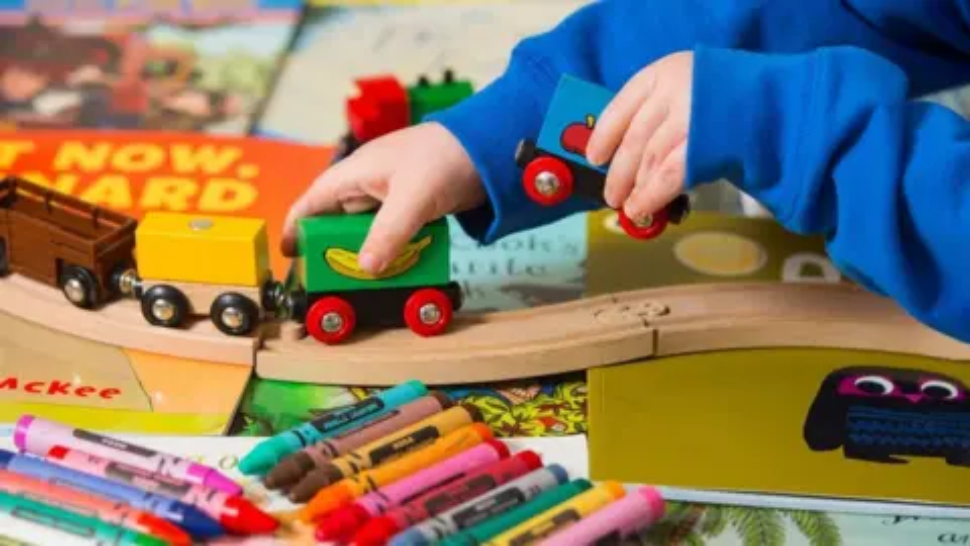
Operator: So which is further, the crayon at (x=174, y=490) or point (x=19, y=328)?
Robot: Point (x=19, y=328).
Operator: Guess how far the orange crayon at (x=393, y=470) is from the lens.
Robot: Around 81.7 cm.
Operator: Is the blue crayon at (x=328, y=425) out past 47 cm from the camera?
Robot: Yes.
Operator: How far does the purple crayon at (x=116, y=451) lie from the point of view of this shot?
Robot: Around 82.0 cm.
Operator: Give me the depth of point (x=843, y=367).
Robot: Around 91.7 cm.
